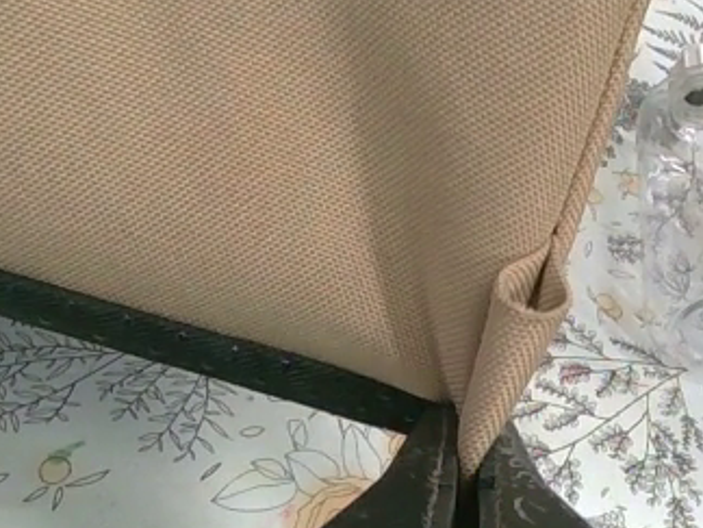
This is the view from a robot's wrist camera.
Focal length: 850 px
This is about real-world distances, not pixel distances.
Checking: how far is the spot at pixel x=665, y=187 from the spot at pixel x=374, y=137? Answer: Around 327 mm.
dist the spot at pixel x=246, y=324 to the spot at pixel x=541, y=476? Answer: Around 62 mm.
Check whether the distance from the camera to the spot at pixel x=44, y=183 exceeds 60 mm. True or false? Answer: True
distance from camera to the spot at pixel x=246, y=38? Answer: Close to 133 mm.
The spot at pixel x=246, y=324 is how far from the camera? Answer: Maybe 149 mm.
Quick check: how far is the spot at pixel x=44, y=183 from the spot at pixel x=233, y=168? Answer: Around 29 mm, point to point.
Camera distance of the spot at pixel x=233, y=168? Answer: Maybe 139 mm.
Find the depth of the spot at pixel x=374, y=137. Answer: Close to 134 mm.
